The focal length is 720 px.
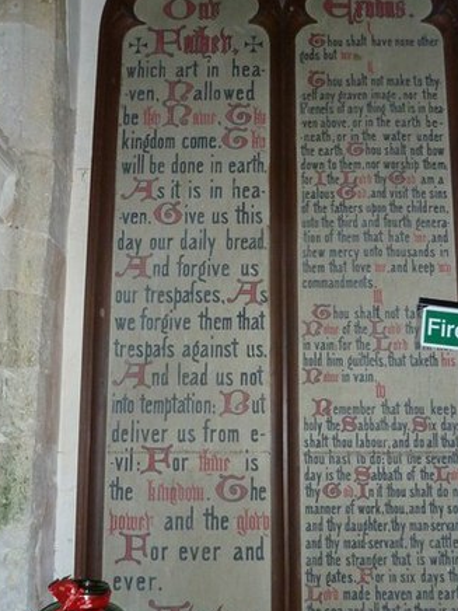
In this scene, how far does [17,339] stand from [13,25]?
110 cm

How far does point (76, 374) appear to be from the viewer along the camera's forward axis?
264 centimetres

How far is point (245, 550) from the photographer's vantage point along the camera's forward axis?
96.6 inches

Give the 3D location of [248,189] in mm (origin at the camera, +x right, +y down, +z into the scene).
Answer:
(75, -437, 2733)

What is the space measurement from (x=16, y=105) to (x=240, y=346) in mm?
1130

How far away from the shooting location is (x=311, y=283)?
8.66ft

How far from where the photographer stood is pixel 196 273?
2.65m

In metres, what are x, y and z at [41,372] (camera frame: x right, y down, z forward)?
(-0.62, 0.22, 2.39)

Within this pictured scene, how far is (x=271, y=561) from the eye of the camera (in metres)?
2.44

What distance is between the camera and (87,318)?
263cm

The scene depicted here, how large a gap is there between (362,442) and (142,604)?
934 mm

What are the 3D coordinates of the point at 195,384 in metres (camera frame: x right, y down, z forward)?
(-0.12, 0.28, 2.57)

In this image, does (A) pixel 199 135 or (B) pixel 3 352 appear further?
(A) pixel 199 135

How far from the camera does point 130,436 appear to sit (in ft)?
8.36

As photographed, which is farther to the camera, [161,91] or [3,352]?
[161,91]

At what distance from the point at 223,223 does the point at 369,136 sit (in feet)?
2.16

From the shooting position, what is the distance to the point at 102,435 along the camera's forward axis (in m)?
2.55

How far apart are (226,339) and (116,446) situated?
21.2 inches

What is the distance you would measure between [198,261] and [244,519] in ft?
3.07

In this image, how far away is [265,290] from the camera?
2636mm
